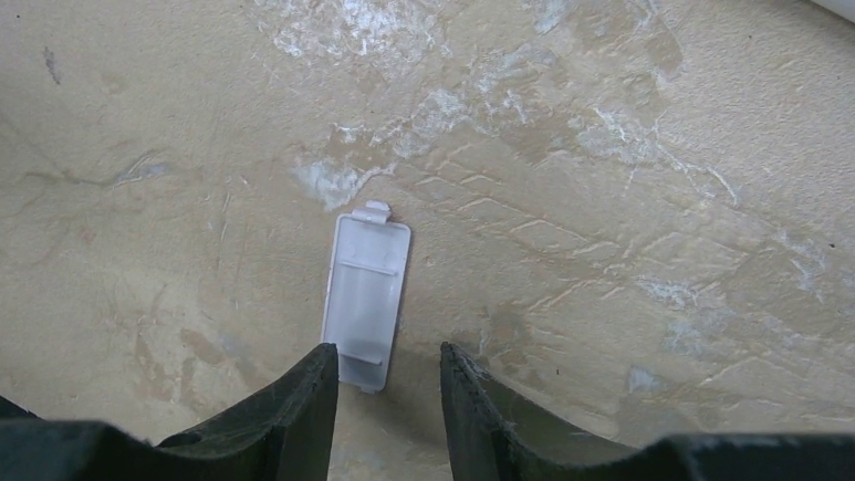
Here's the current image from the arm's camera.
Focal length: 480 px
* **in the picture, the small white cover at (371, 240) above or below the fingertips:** above
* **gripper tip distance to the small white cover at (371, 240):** 3.6 centimeters
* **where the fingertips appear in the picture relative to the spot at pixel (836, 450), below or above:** above
